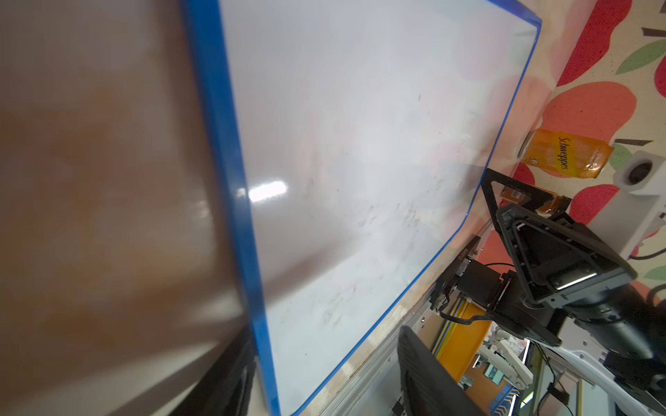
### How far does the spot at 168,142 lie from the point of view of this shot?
Around 2.0 in.

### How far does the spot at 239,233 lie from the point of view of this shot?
Around 2.8 in.

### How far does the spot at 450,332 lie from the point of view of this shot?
Around 29.5 in.

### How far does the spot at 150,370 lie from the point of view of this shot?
Around 2.8 in.

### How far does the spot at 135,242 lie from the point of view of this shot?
Around 2.1 in.

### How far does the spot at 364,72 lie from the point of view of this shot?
Around 3.0 in.

